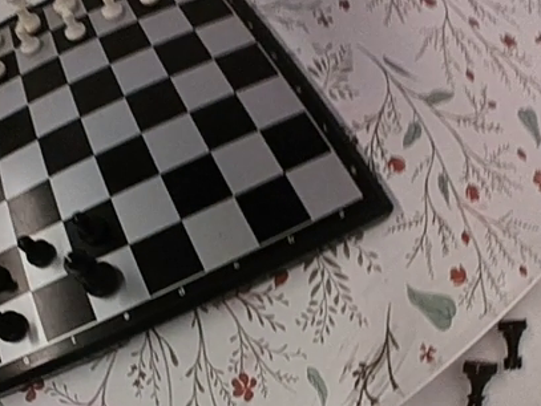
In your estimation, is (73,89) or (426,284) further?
(73,89)

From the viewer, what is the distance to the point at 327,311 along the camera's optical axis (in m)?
0.241

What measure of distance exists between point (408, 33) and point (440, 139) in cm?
9.5

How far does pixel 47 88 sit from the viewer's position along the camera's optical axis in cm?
27.8

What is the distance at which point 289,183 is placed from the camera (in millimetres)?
252

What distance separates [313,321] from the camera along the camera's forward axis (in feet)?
0.782

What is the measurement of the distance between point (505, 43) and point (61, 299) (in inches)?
14.60

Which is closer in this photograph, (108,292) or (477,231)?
(108,292)

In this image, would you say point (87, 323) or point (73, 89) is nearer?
point (87, 323)

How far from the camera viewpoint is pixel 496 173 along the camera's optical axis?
0.909 feet

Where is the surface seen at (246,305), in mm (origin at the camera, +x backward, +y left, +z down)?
(-241, 13, 56)

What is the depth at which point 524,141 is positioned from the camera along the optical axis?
28.8 cm

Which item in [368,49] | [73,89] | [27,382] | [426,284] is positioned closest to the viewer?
[27,382]

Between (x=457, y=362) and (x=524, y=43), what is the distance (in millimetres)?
264

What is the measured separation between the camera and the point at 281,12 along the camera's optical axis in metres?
0.327

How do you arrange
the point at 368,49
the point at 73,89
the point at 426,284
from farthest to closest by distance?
the point at 368,49
the point at 73,89
the point at 426,284

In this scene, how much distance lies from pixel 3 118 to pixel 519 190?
1.148 feet

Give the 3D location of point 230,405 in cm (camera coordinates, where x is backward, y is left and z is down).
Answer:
(-22.0, 1.9, 10.5)

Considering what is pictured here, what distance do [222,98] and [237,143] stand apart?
1.34 inches

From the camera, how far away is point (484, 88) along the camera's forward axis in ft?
0.999

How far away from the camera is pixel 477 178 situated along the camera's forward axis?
275 millimetres

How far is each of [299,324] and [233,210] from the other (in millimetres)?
71

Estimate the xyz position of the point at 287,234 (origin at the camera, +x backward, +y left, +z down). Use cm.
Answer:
(-24.0, -0.9, 1.6)
